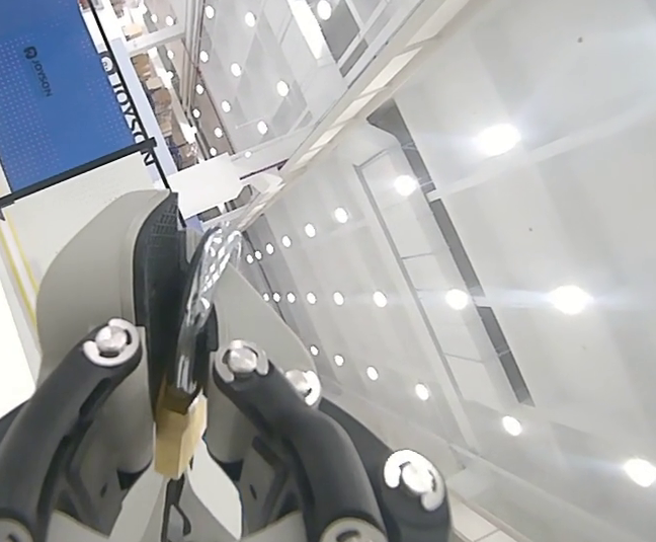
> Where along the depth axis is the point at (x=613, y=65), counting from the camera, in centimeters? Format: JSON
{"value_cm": 614.6}
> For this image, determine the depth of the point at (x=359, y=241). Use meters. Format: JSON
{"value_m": 9.561}
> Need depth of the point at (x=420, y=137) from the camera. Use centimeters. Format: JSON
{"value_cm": 824.4}
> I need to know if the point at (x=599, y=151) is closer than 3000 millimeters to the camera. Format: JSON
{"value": false}
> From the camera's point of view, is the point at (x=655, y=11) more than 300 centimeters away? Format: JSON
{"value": true}
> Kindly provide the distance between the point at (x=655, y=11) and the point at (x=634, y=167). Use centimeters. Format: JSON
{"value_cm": 166.5}
